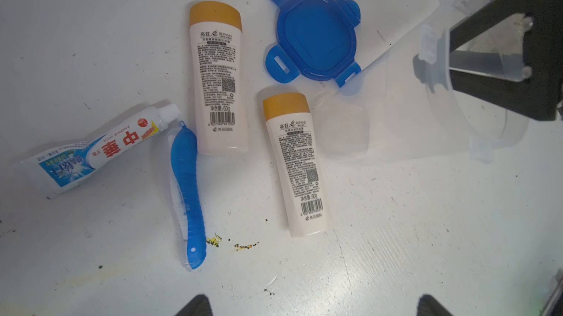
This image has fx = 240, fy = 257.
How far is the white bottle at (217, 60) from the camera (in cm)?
18.8
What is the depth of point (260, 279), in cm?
21.2
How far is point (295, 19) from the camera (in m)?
0.242
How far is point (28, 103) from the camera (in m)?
0.176
